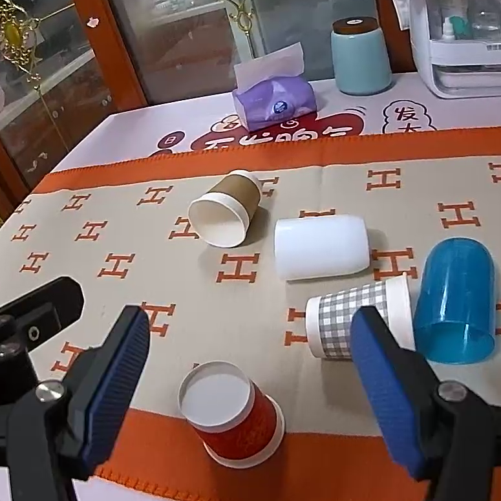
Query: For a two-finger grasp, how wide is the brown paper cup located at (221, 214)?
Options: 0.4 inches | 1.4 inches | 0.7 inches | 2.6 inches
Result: 2.6 inches
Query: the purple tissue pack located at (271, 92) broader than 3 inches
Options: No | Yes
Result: Yes
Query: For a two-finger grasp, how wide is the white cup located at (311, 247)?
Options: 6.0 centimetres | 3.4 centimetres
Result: 6.0 centimetres
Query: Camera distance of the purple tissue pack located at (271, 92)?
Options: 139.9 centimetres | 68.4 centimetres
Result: 68.4 centimetres
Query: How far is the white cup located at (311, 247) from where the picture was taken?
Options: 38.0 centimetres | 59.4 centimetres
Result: 38.0 centimetres
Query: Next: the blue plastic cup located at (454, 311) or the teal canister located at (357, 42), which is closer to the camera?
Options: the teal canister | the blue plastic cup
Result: the blue plastic cup
